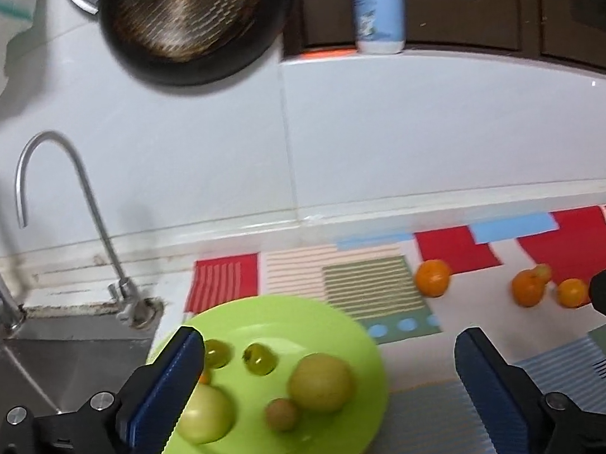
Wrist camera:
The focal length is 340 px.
Question: the tiny orange fruit seen at x=434, y=275 how wide
I need it in millimeters. No need to be exact. Reply in plain English.
Answer: Side to side, the width of the tiny orange fruit seen at x=434, y=275 is about 39mm.

